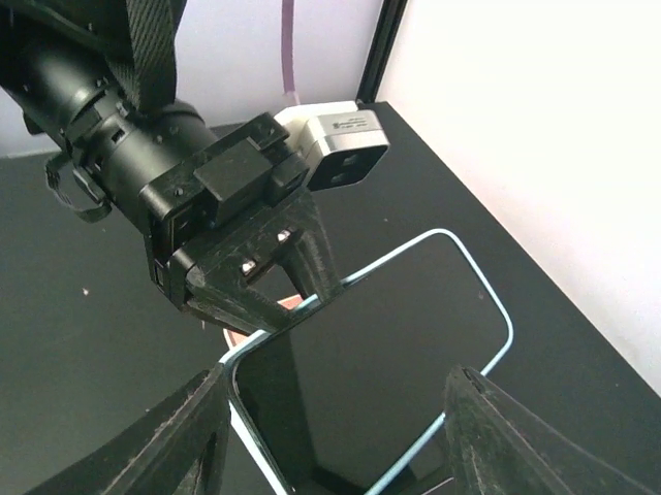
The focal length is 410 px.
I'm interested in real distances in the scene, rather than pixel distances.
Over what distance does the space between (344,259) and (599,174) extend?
34.2 centimetres

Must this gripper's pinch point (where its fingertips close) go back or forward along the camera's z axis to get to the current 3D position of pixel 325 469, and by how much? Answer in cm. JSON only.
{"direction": "forward", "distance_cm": 6.0}

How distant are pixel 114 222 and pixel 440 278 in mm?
450

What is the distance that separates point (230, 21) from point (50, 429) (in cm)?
58.2

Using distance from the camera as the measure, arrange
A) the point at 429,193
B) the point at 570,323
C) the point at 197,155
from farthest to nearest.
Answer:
the point at 429,193 → the point at 570,323 → the point at 197,155

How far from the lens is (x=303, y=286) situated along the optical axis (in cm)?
19.6

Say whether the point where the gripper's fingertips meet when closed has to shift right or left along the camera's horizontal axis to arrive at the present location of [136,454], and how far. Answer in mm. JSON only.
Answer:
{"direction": "left", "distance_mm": 30}

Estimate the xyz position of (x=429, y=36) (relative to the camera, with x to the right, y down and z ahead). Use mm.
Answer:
(176, -364, 686)

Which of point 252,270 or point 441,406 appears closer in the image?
point 252,270

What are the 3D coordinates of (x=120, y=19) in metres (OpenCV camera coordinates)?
(-0.077, -0.086, 0.149)

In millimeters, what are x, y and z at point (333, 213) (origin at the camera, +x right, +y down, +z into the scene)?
(10, -51, 594)

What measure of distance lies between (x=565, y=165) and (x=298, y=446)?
545 millimetres

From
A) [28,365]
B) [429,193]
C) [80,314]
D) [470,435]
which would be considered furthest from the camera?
[429,193]

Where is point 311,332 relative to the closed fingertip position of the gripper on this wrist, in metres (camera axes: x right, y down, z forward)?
(-0.009, 0.003, 0.078)

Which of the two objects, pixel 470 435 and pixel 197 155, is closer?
pixel 470 435

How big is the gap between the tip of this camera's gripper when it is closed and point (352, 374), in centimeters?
8.3

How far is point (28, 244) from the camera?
1.549 ft

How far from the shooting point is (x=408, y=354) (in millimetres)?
191

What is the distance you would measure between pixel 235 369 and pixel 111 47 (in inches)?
5.29

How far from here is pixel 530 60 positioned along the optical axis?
54.5 centimetres

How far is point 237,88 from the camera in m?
0.709

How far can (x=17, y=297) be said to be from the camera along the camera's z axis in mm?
432

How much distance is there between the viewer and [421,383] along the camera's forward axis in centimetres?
18.9

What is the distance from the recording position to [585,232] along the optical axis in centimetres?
54.1

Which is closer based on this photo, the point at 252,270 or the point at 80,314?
the point at 252,270

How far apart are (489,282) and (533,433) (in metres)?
0.548

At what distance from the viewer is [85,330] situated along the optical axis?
42.4 cm
